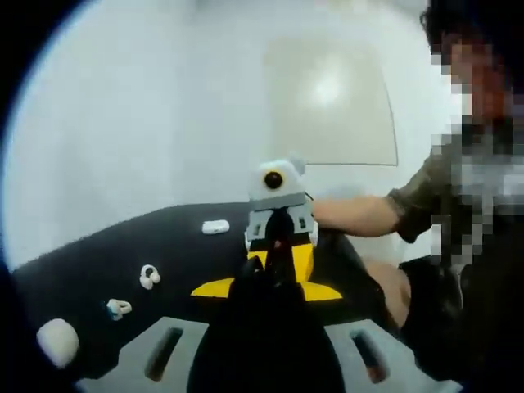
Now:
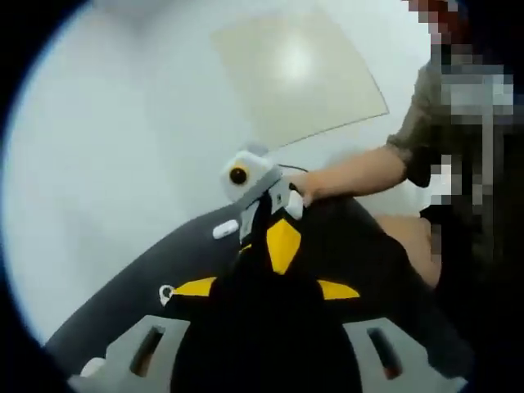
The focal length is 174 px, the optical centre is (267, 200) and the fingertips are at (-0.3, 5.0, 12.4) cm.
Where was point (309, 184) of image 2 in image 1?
[315, 212]
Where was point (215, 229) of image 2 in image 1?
[205, 224]
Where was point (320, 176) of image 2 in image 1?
[325, 207]
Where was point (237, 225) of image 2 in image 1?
[228, 226]
